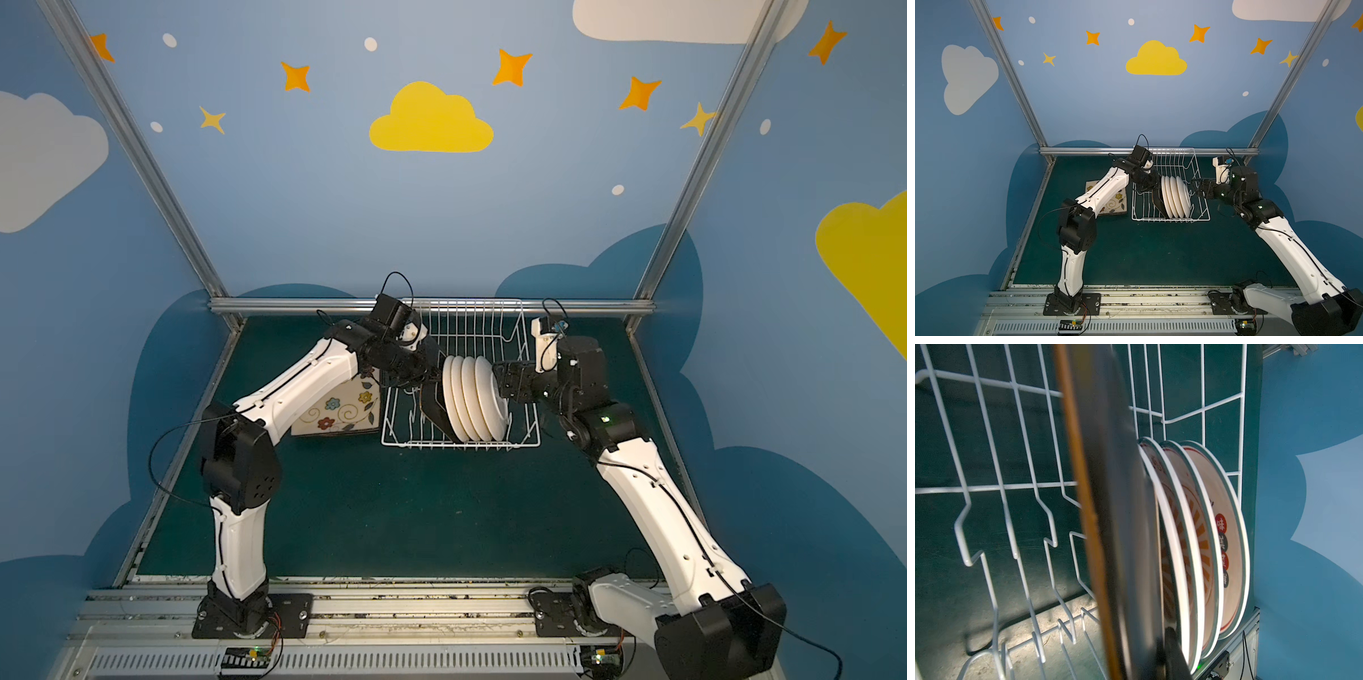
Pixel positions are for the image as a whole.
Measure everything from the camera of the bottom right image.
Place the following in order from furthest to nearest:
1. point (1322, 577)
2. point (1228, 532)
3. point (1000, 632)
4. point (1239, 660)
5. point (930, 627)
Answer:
1. point (1239, 660)
2. point (1322, 577)
3. point (1000, 632)
4. point (930, 627)
5. point (1228, 532)

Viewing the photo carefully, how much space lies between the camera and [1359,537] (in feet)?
1.309

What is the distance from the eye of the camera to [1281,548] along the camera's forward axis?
1.721 feet

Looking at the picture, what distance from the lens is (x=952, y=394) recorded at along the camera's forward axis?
161mm

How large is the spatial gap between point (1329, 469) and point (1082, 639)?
0.610m

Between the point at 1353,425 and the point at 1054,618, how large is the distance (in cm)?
65.2

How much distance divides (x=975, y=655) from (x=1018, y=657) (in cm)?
3.9

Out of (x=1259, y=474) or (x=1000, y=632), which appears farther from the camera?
(x=1259, y=474)

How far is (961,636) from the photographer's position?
18.0 centimetres

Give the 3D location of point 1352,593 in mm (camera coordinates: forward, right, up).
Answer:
(418, 525, -186)

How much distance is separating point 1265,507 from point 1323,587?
0.240 metres

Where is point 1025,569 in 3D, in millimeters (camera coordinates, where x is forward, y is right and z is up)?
(203, -119, -57)

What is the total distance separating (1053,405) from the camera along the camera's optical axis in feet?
0.654

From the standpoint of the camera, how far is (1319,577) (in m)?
0.464

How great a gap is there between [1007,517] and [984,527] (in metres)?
0.020

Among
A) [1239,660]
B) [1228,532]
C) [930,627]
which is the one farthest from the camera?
[1239,660]

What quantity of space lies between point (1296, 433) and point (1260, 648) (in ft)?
2.173

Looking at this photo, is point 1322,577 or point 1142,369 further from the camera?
point 1322,577

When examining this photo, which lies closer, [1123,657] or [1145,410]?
[1123,657]

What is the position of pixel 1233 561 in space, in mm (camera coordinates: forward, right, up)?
(142, 75, -36)

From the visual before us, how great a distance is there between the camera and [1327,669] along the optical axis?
1.565 feet

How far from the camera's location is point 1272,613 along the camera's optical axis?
0.574 meters

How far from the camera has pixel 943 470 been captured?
0.163 metres
